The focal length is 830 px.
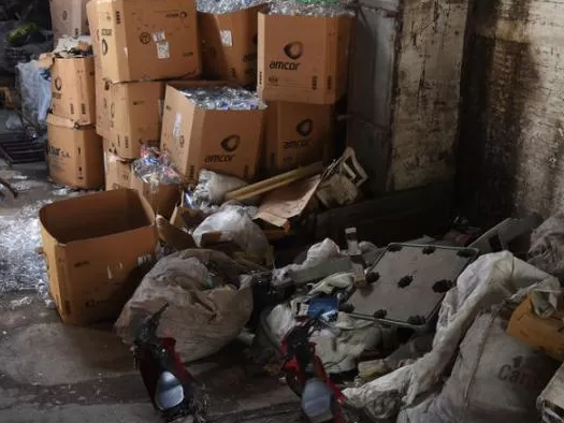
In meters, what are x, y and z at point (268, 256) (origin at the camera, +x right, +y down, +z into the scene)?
(-0.11, 0.34, 6.40)

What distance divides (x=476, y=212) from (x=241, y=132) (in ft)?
6.84

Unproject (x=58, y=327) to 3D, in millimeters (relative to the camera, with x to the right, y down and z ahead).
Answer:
(-1575, 821, 5764)

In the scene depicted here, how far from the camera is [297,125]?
287 inches

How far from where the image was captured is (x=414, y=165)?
682 centimetres

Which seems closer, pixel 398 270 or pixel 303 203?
pixel 398 270

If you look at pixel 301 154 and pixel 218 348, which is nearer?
pixel 218 348

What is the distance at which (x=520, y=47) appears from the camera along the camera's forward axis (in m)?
6.15

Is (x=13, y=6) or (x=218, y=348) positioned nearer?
(x=218, y=348)

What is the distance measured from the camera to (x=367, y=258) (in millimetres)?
5850

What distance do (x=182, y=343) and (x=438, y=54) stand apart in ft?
10.1

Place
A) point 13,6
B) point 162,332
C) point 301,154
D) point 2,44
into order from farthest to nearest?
point 13,6
point 2,44
point 301,154
point 162,332

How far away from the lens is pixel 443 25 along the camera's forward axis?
6.49 meters

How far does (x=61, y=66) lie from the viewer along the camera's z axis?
28.5 ft

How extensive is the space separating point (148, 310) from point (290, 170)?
2614 mm

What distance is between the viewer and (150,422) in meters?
4.64

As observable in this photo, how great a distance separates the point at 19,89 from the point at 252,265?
6.41 m

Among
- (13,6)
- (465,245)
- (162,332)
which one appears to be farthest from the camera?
(13,6)

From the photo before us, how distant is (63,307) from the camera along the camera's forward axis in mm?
5750

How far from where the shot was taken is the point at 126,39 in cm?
764

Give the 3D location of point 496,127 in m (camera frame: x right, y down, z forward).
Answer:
(1.66, -0.65, 6.54)

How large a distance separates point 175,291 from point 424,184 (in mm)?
2621

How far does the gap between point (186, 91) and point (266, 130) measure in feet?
2.80
